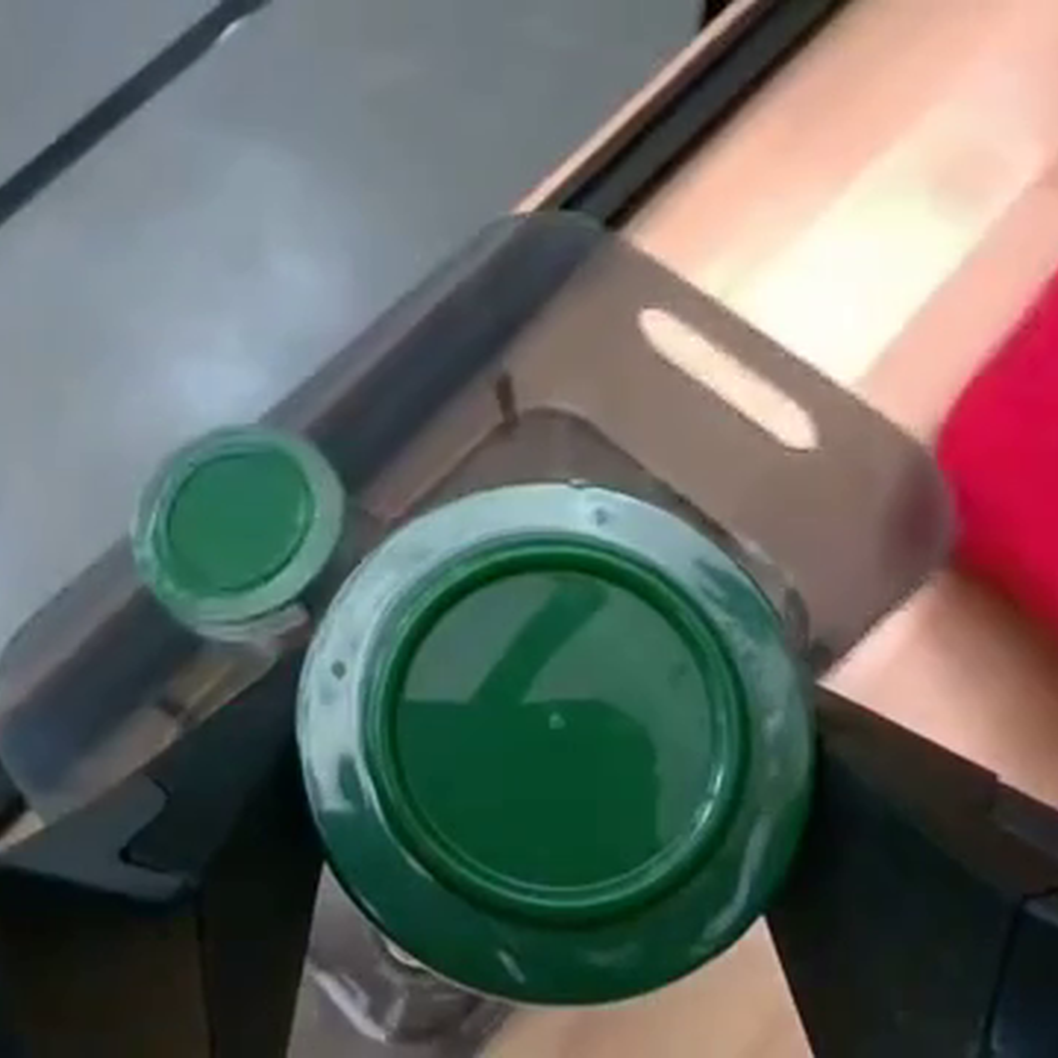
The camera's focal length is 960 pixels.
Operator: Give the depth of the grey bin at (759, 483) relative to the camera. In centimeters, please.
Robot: 30.7 cm
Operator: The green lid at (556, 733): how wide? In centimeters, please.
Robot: 4.3 cm
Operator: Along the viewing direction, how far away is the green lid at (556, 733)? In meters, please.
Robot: 0.079 m
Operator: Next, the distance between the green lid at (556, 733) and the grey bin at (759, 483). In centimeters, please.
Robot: 25.1 cm
